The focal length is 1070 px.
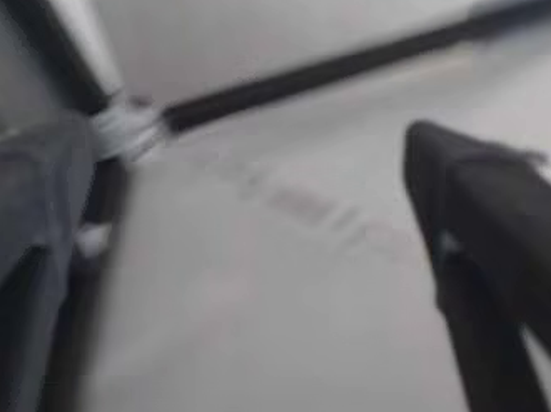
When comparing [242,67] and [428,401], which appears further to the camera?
[242,67]

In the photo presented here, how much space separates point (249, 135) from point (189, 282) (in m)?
0.15

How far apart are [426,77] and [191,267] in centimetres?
24.0

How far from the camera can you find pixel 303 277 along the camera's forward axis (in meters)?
0.75

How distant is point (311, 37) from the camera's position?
0.88m

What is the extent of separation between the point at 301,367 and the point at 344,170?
179 mm

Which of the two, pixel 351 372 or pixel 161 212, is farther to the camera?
pixel 161 212

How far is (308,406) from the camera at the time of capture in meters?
0.67

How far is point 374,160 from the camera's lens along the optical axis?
31.71 inches

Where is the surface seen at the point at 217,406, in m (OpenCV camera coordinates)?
(-0.037, 0.130, 0.699)

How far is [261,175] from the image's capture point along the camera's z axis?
0.83m

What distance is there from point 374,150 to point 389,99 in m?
0.05

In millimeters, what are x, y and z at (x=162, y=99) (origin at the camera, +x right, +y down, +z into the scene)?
(-98, -93, 921)

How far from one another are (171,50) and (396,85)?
0.647 feet

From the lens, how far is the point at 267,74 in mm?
890

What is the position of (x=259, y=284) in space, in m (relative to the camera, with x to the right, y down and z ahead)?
(-0.011, 0.055, 0.758)

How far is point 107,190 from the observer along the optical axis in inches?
33.43

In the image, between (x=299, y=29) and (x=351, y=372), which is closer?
(x=351, y=372)

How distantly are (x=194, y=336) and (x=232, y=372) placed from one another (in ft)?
0.16

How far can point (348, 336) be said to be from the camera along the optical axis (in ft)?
2.28

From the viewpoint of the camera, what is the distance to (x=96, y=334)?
0.77 metres
